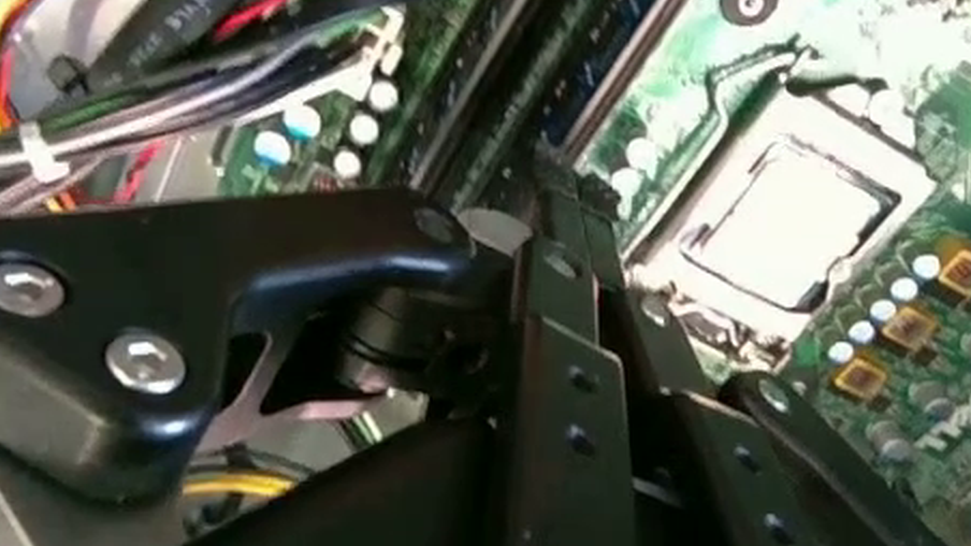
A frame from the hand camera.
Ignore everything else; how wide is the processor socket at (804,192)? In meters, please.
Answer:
0.054 m
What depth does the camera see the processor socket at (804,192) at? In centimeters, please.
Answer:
18.8 cm
